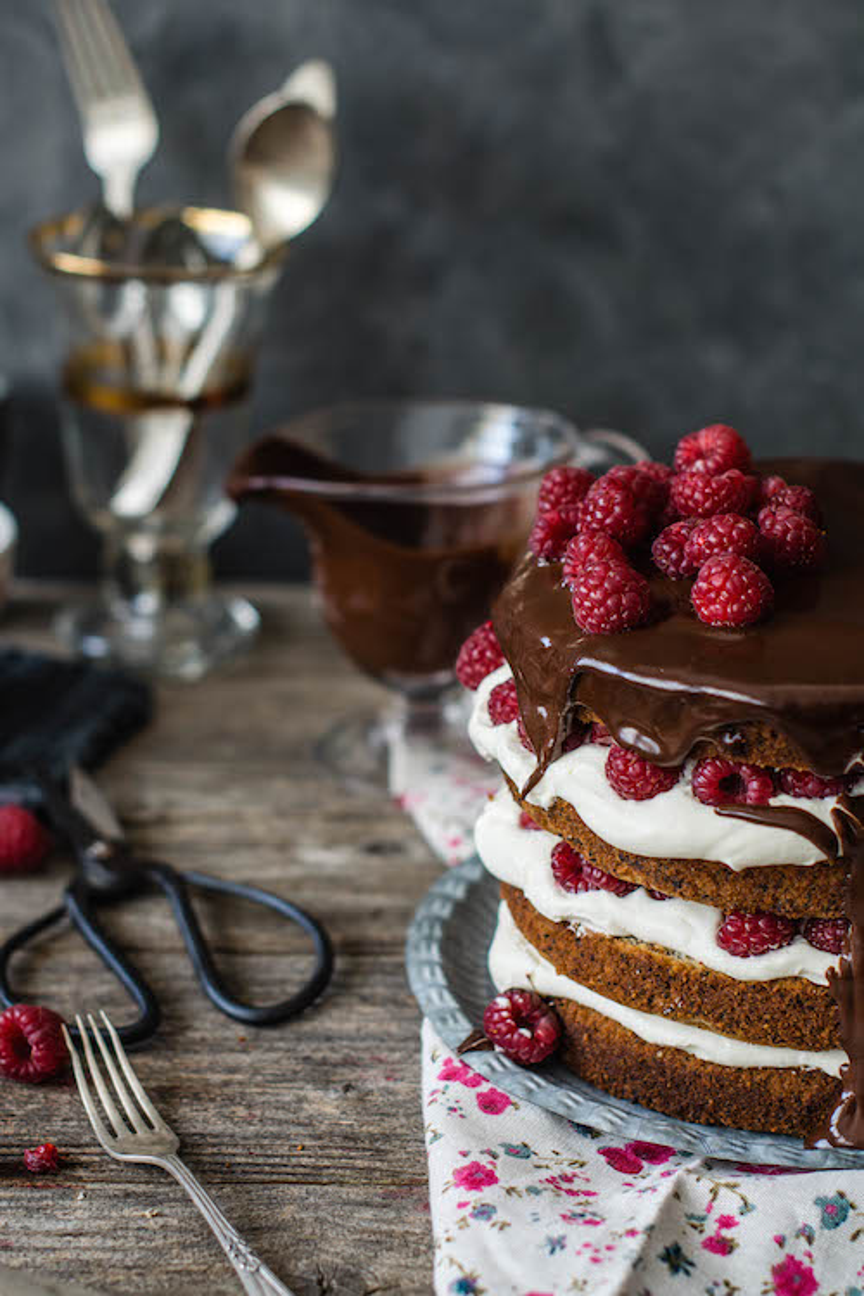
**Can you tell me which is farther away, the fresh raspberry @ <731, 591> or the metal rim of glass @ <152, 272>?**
the metal rim of glass

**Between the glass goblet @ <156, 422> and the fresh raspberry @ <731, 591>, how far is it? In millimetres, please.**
roughly 289 millimetres

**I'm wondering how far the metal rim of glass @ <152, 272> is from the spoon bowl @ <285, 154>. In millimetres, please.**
roughly 69 millimetres

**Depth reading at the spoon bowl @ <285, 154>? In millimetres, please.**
roughly 733 millimetres

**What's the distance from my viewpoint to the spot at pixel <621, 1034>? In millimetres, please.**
roughly 539 millimetres

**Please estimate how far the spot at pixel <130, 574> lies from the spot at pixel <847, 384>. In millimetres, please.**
roughly 275 millimetres

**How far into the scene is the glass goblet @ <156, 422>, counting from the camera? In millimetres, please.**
roughly 733 millimetres

